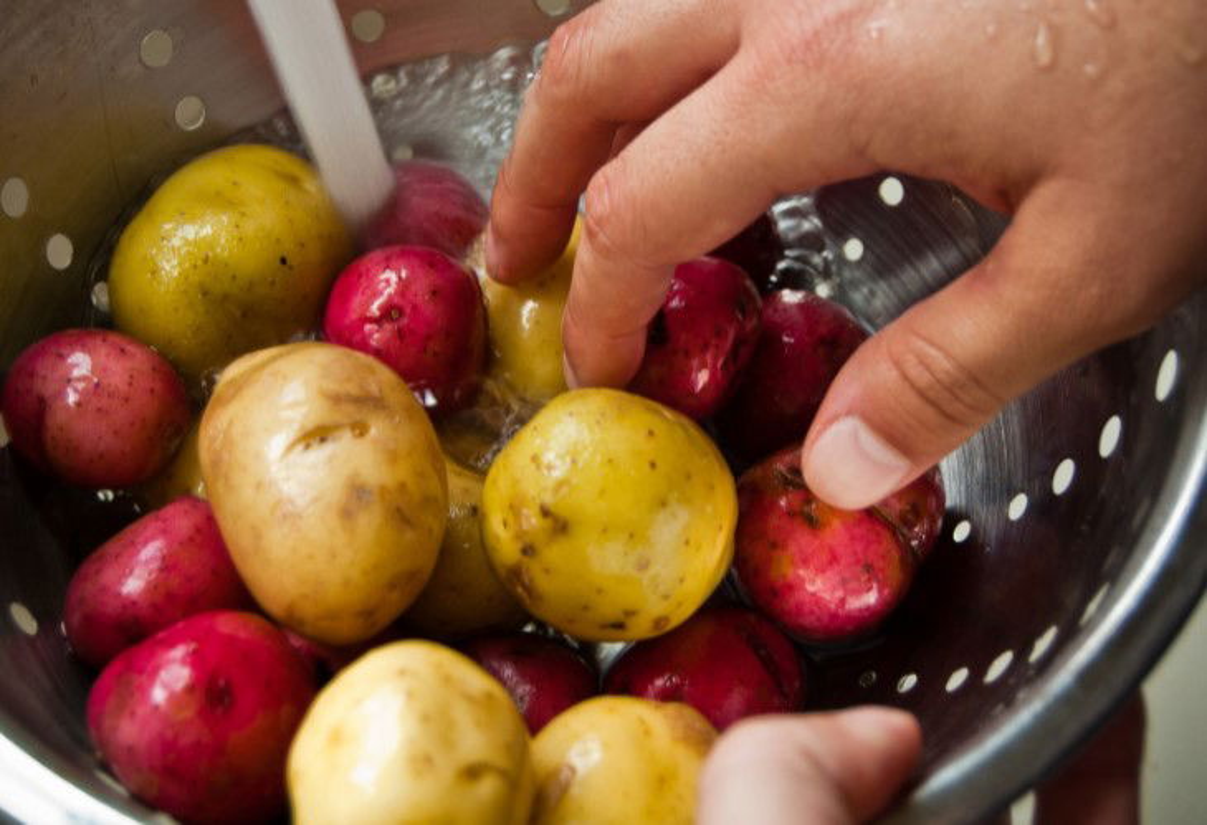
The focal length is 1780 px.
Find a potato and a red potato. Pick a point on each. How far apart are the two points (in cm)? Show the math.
Potato: pixel (326, 488), depth ~ 32.2 cm
Red potato: pixel (715, 667), depth ~ 35.6 cm
Offset in the image plane ~ 8.1 cm
Depth offset = 35.6 - 32.2 = 3.4 cm
Straight-line distance = sqrt(offset in the image plane**2 + depth offset**2) = sqrt(8.1**2 + 3.4**2) = 8.8 cm
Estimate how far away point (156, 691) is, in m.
0.311
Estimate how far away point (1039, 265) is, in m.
0.295
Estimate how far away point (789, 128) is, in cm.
30.8
